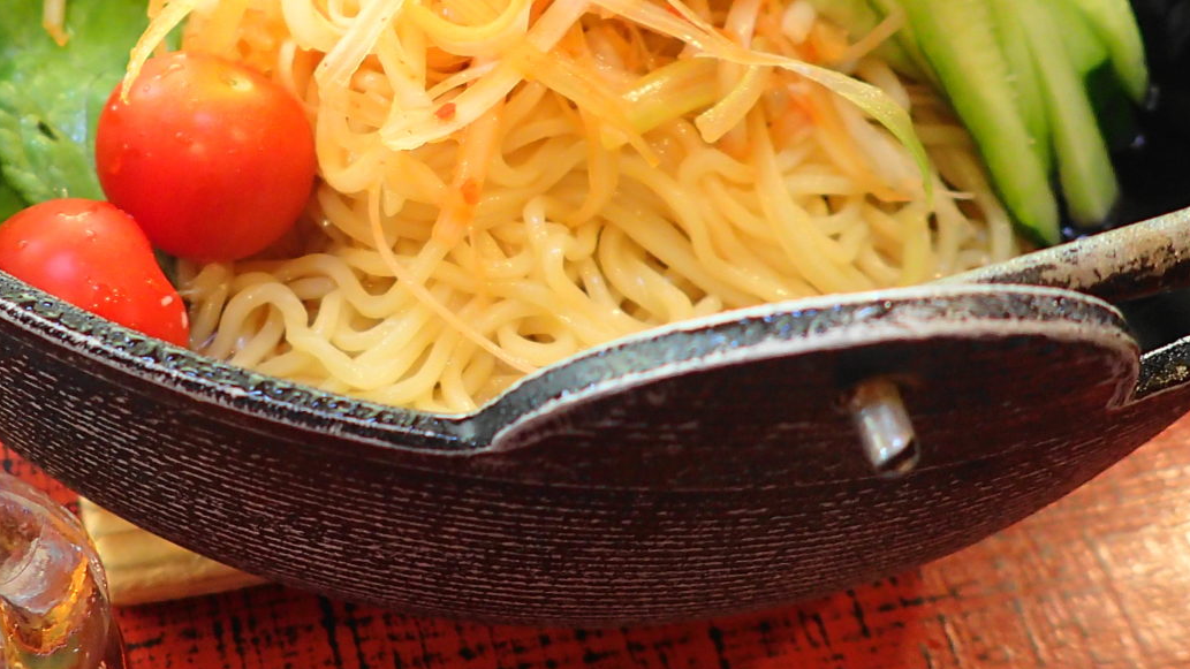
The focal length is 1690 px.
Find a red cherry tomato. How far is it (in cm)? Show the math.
Position in the image: (207, 156)
Opposite edges: (107, 100), (302, 208)
Apparent size = sqrt((302 - 107)^2 + (208 - 100)^2) = 223 px
Physical size ≈ 2.6 cm
Distance = focal length * physical size / apparent size = 1690 * 2.6 / 223 = 19.7 cm
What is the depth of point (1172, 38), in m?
0.221
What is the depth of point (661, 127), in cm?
19.8
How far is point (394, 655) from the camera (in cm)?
19.1
